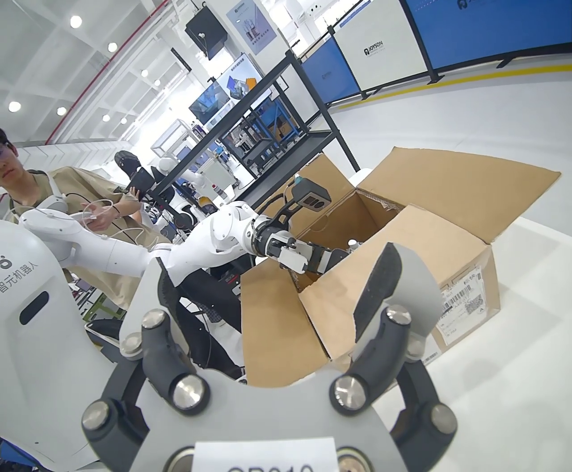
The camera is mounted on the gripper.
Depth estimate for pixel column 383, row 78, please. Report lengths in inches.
110.3 inches
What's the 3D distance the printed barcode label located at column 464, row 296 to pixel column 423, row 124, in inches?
89.3 inches
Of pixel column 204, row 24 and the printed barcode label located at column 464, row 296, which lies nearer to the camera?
The printed barcode label located at column 464, row 296
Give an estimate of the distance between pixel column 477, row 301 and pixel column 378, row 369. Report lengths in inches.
12.8 inches
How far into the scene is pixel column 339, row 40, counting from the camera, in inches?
114.1 inches
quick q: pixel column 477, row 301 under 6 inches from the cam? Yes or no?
No
